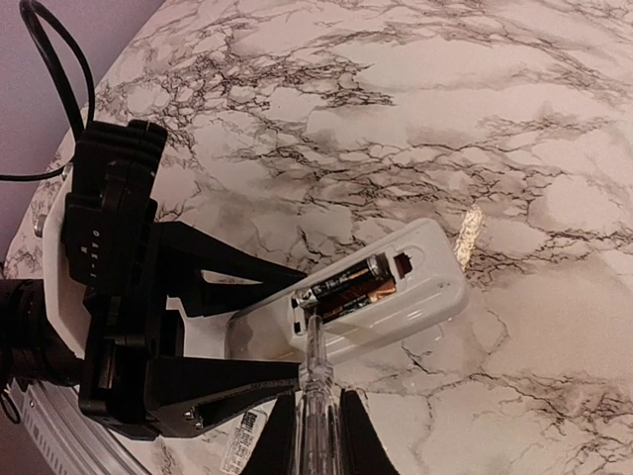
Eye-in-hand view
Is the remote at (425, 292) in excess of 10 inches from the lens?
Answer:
no
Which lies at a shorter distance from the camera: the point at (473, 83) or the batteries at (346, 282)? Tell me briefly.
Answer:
It's the batteries at (346, 282).
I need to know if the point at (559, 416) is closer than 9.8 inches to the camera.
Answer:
yes
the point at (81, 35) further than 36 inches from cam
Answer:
no
